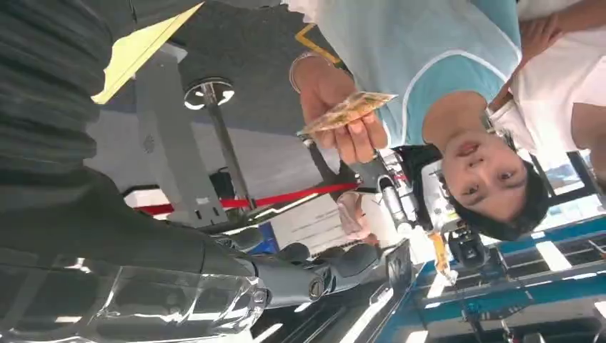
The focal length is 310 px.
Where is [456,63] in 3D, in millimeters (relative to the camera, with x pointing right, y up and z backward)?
(336, 244, -673)

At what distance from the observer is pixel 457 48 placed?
26.25 inches

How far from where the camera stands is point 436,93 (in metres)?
0.701

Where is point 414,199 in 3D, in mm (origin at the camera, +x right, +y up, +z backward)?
(697, -155, -1940)

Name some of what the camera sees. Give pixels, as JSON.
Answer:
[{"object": "card", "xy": [346, 111]}]

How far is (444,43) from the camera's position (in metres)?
0.673

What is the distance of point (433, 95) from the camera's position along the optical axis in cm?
70.5

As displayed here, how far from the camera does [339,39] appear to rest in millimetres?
836

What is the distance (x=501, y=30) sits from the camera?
65.2cm

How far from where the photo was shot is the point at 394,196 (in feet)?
6.260

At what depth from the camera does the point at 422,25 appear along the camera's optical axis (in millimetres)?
689

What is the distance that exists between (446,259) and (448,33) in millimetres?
1515
